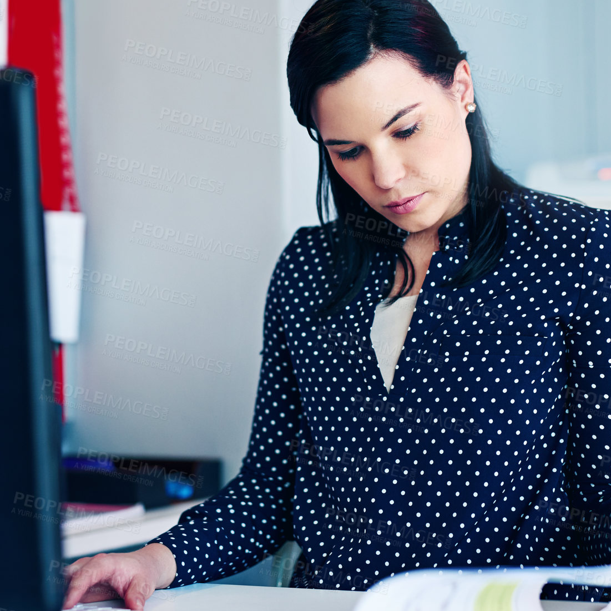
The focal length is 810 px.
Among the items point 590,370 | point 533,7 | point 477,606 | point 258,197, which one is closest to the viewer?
point 477,606

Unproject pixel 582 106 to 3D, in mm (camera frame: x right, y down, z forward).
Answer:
(960, -689, 2779)

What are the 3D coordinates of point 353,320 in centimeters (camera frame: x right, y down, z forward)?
(7, 2, 116)

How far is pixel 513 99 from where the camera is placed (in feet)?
8.59

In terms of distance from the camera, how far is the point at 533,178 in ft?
7.30

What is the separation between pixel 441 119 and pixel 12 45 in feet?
4.08

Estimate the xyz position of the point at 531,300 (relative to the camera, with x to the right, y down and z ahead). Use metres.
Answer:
(0.29, -0.01, 1.04)

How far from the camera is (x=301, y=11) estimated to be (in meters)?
1.55

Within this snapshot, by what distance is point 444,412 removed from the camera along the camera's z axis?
1.04 m

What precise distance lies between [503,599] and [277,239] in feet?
3.52

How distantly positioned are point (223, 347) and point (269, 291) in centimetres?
39

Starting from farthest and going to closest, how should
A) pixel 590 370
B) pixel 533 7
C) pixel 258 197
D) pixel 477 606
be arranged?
pixel 533 7
pixel 258 197
pixel 590 370
pixel 477 606

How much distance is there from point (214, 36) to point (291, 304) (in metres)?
0.70

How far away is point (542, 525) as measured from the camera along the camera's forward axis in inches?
39.4

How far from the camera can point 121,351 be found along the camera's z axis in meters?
1.84

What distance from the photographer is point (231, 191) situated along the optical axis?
1.63m

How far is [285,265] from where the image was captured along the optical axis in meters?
1.28

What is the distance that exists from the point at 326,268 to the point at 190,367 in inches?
22.0

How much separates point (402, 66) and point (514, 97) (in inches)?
67.2

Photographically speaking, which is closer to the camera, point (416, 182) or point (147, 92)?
point (416, 182)

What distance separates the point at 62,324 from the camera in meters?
1.83

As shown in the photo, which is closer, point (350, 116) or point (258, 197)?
point (350, 116)
